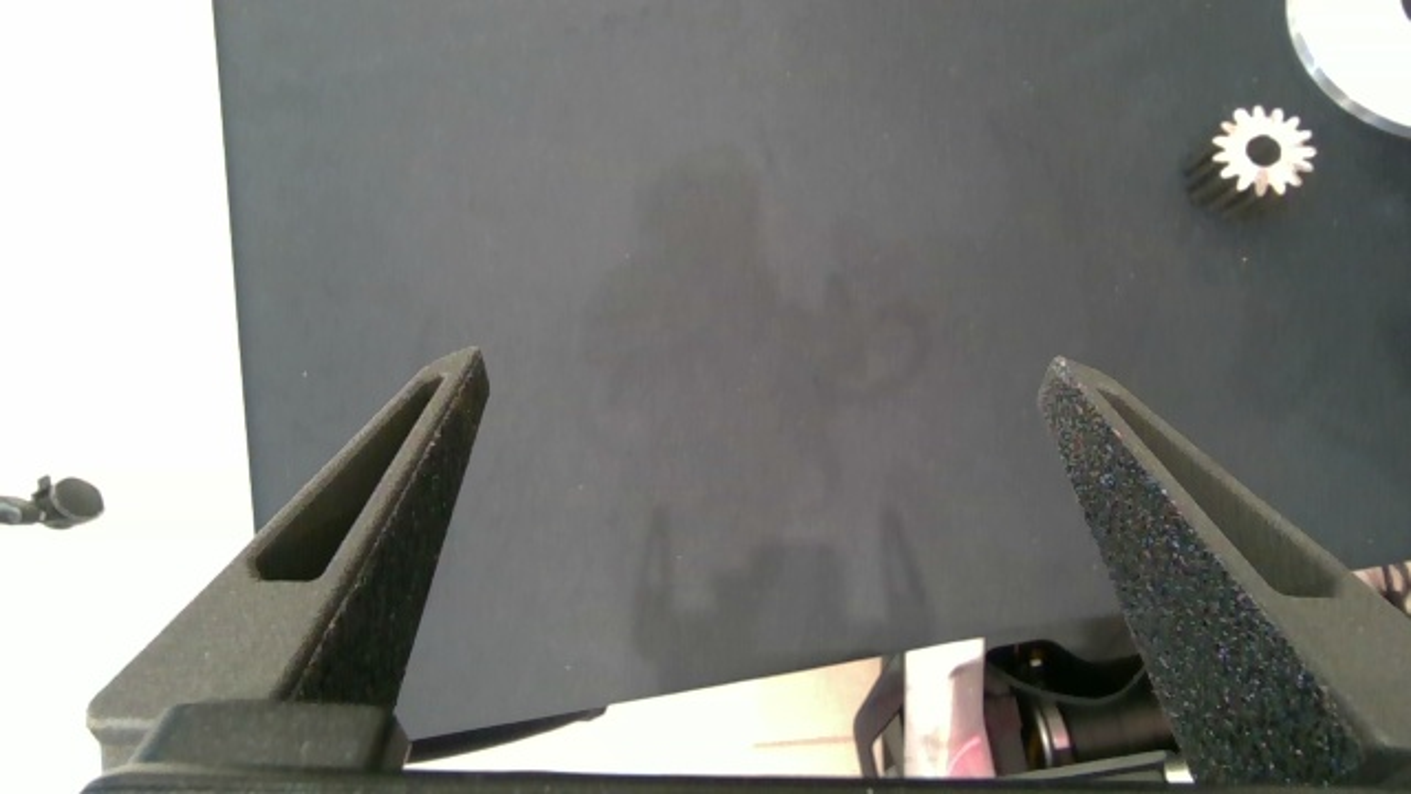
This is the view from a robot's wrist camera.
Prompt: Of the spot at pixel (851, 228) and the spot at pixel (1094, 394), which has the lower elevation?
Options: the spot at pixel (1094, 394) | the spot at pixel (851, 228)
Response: the spot at pixel (851, 228)

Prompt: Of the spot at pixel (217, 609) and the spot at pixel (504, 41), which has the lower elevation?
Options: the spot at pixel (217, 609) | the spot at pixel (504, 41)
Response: the spot at pixel (504, 41)

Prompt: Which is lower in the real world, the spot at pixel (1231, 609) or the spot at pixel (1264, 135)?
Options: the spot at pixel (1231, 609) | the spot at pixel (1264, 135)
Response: the spot at pixel (1264, 135)

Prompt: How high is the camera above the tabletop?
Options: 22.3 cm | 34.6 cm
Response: 34.6 cm

